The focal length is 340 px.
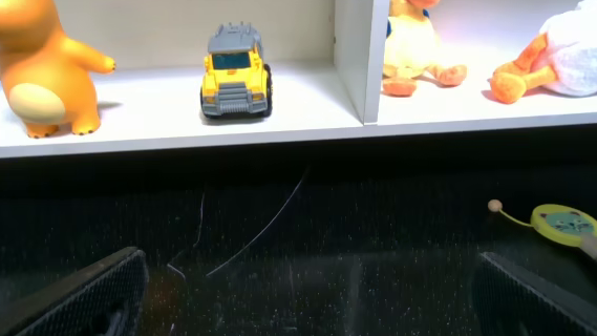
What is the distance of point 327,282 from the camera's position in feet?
0.91

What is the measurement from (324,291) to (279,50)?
0.31m

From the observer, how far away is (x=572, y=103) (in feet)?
1.04

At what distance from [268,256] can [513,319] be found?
0.783 ft

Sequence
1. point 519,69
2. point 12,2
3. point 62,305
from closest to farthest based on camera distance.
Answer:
point 62,305 → point 12,2 → point 519,69

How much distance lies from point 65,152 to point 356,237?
0.27 metres

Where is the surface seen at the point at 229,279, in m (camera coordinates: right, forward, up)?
(-0.058, 0.279, -0.093)

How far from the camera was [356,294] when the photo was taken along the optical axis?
0.27 m

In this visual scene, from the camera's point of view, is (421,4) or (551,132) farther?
(551,132)

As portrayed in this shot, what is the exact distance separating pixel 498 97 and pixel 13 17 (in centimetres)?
40.9

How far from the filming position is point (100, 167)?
426 mm

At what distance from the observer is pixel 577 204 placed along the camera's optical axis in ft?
1.16

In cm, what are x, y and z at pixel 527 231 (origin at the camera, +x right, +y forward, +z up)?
(21.5, 32.4, -6.0)

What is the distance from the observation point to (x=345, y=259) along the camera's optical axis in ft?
0.98

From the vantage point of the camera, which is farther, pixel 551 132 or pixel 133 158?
pixel 551 132

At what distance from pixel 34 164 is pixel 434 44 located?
0.52 metres

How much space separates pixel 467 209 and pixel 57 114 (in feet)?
1.29

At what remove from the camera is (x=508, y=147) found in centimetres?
44.9

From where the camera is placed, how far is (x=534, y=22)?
0.42 meters

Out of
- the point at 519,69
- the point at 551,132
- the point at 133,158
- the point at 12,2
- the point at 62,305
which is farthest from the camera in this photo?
the point at 551,132

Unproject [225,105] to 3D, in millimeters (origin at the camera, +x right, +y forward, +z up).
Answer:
(-63, 289, 53)

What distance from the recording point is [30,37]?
0.25m

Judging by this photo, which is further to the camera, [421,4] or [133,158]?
[133,158]
